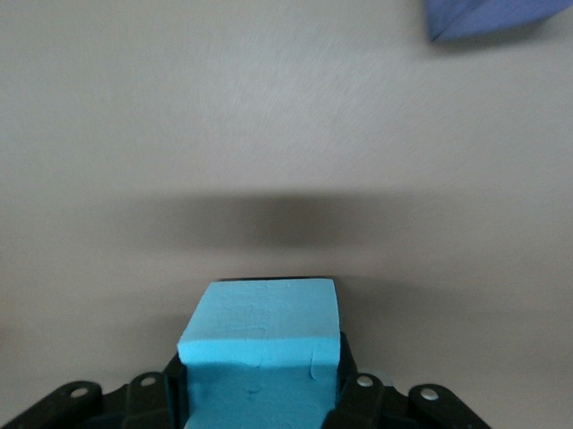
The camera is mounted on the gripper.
i need the depth for the point at (397,176)
Give it in mm.
174mm
How far away from the viewer does the blue block at pixel (260,349) sit, in mm?
125mm
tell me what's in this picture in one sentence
a light blue block sits between black gripper parts over a plain greyish surface, with part of a darker blue object in the top right corner.
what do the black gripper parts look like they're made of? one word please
plastic
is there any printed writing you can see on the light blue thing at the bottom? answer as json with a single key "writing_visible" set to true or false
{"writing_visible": false}
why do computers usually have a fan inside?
it moves air through to keep the parts from overheating.
